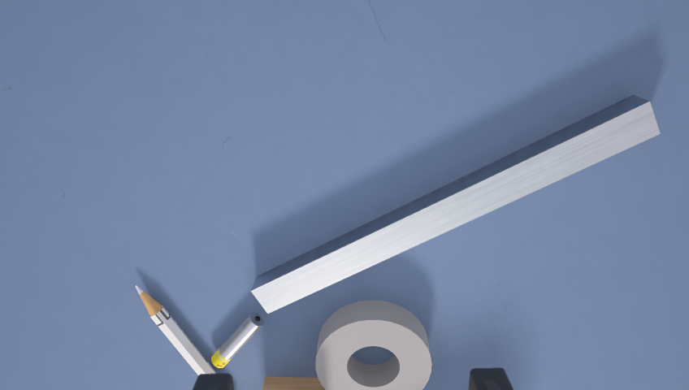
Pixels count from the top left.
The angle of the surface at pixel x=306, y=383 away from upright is 0 degrees.
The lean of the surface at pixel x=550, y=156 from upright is 90 degrees.
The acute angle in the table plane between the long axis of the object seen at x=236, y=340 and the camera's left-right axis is 51 degrees.
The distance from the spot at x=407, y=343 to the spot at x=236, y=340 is 10.5 centimetres.
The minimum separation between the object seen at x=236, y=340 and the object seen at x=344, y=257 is 1.4 centimetres.
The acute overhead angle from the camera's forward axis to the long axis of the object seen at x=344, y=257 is 56 degrees.
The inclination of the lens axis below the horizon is 67 degrees.
